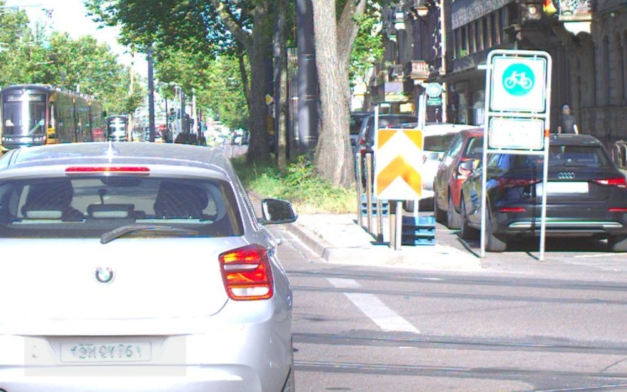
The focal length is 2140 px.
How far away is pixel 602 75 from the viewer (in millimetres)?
67480

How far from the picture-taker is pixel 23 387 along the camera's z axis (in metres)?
9.25

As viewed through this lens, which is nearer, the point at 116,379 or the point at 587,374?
the point at 116,379

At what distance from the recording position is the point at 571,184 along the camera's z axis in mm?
25781

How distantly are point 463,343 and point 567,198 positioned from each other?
10799 mm

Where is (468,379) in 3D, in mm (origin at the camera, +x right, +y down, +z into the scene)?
(912, 1071, 12718)

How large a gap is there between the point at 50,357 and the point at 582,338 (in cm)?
661

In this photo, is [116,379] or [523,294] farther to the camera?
[523,294]

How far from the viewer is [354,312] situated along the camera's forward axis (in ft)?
56.7

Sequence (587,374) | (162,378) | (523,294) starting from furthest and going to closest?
(523,294), (587,374), (162,378)

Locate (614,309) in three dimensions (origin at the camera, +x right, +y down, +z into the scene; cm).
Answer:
(240, 90, 1726)

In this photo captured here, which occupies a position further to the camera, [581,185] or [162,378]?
[581,185]

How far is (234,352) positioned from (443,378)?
3653 mm

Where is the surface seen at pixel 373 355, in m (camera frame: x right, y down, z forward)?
(0.39, 1.04, 14.11)

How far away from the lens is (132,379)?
9.29 m

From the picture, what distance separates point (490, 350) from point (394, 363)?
1.07 metres

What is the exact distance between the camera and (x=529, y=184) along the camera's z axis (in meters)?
25.8

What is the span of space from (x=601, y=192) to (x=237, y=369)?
16602mm

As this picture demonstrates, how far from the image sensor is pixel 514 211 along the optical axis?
25.6 meters

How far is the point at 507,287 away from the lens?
19.6 meters

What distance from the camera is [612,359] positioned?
45.3 feet

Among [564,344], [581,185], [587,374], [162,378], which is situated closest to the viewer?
[162,378]

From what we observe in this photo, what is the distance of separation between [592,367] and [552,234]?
1300cm
